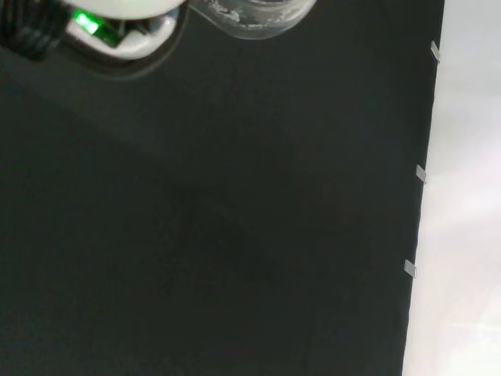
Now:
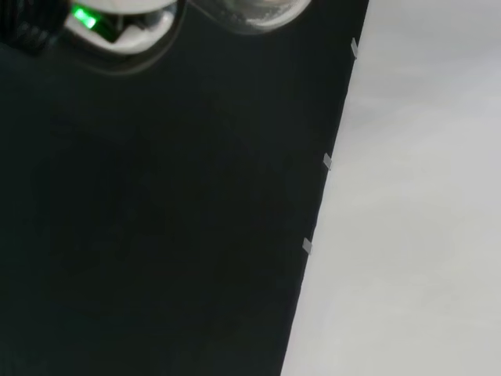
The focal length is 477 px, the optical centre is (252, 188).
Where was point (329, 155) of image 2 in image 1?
[422, 167]
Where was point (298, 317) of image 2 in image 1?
[411, 349]
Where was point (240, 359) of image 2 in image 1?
out of view
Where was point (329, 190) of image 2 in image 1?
[427, 205]
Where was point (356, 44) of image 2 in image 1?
[437, 47]
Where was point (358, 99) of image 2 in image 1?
[448, 103]
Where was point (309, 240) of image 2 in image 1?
[411, 262]
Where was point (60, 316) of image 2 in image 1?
[147, 358]
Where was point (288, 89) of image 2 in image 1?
[365, 103]
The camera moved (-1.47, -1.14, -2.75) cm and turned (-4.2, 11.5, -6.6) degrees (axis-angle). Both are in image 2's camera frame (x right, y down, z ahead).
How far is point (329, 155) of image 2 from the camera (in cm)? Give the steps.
Match in image 1: (422, 167)
Lens distortion: small
With the camera's turn undone = (422, 167) rotated by (4.2, -11.5, 6.6) degrees = (324, 147)
Disparity in y = 147 - 155 = -8 px, too small to triangulate
Estimated depth ≈ 87.6 cm
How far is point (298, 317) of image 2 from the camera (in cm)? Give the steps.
Match in image 1: (411, 349)
Lens distortion: small
With the camera's turn undone = (411, 349) rotated by (4.2, -11.5, 6.6) degrees = (292, 316)
Disparity in x = 292 - 298 = -6 px, too small to triangulate
Estimated depth ≈ 78.7 cm
